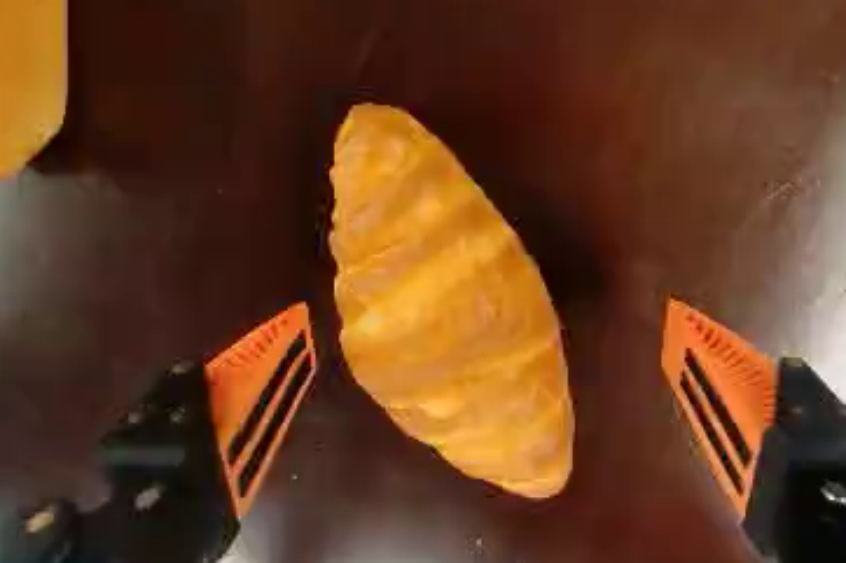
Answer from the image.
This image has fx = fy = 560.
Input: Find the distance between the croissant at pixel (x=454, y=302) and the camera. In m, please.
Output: 0.159 m
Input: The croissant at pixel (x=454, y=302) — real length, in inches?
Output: 4.4 in
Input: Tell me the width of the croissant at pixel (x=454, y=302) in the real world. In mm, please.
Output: 64 mm
